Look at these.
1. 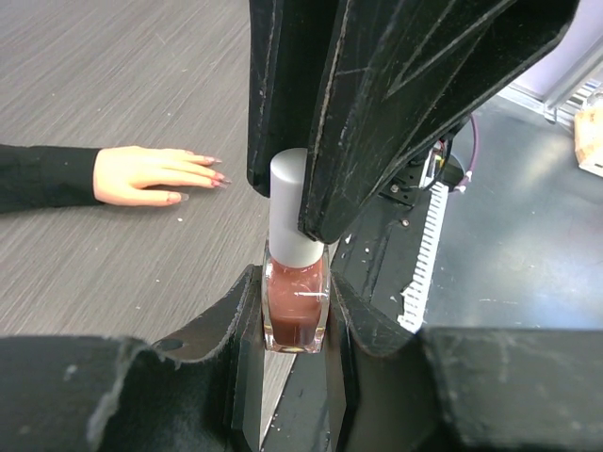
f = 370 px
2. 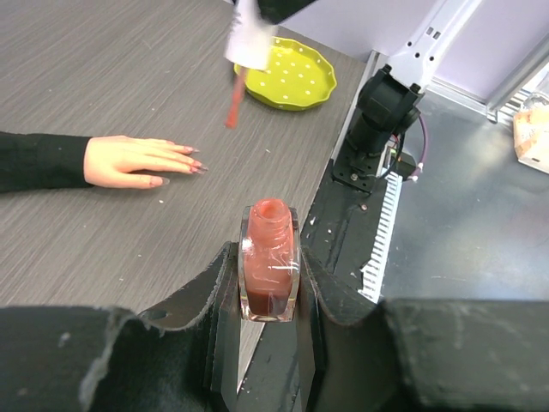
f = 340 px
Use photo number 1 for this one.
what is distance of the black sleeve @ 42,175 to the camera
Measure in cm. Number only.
38.6
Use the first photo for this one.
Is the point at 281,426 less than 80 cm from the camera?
Yes
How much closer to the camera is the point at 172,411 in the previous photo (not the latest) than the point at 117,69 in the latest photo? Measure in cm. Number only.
51.1
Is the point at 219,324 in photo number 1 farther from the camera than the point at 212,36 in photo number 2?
No
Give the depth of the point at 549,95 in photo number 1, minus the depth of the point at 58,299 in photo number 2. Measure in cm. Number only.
35.4
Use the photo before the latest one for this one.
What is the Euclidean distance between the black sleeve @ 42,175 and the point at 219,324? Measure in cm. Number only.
40.0
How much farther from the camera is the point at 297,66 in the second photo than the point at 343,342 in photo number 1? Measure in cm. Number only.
57.8
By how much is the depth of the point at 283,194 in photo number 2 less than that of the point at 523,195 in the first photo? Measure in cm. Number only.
9.2
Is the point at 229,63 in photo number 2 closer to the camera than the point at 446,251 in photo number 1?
No
